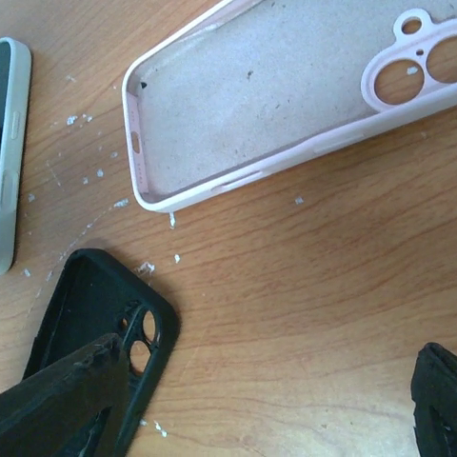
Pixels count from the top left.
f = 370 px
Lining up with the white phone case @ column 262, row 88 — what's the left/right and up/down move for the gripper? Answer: 5 mm to the left and 53 mm up
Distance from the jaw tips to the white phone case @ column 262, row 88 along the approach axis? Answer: About 89 mm
